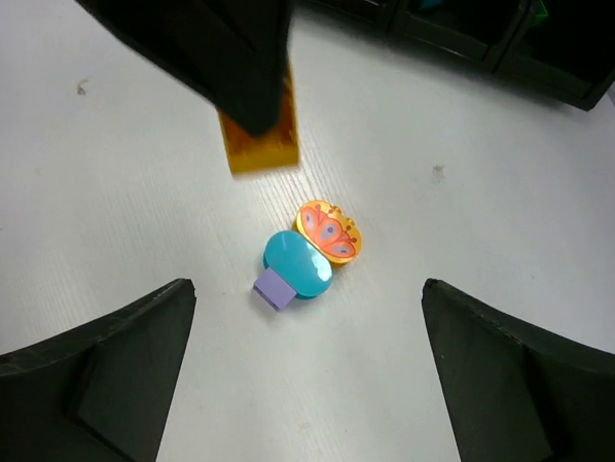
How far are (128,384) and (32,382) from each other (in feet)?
0.116

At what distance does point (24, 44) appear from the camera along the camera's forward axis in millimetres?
376

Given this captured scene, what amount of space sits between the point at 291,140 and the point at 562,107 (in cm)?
43.8

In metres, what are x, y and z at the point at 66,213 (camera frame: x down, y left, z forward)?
(-0.015, 0.207, 0.343)

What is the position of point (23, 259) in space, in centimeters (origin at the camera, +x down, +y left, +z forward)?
(2.4, 23.4, 32.8)

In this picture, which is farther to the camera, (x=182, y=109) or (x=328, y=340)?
(x=182, y=109)

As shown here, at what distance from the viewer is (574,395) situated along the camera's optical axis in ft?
0.209

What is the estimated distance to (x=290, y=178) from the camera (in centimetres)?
38.6

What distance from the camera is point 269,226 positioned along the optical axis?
37.1cm

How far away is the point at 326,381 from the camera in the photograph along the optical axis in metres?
0.344

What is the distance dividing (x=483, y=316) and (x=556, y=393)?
3.5 cm

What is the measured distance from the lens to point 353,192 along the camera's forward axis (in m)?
0.393

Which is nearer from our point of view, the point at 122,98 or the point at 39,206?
the point at 39,206

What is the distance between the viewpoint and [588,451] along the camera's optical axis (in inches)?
2.47

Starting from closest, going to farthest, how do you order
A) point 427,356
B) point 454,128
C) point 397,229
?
point 427,356, point 397,229, point 454,128

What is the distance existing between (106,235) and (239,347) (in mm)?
148

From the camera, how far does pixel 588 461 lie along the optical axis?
0.211 feet

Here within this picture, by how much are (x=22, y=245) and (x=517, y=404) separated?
37.5 centimetres

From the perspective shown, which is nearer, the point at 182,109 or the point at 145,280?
the point at 145,280

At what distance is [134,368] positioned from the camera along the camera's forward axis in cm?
10.1

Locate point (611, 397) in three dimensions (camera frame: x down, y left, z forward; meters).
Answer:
(0.023, -0.042, 0.056)

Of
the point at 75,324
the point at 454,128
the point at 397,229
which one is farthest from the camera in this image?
the point at 454,128

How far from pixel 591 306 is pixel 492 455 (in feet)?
1.300
